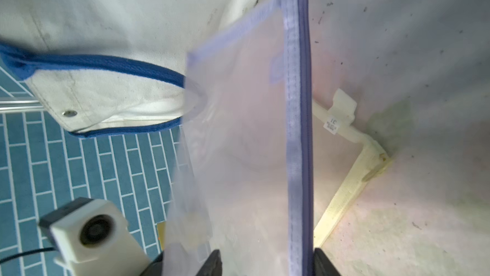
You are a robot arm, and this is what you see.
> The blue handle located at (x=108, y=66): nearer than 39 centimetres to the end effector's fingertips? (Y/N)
Y
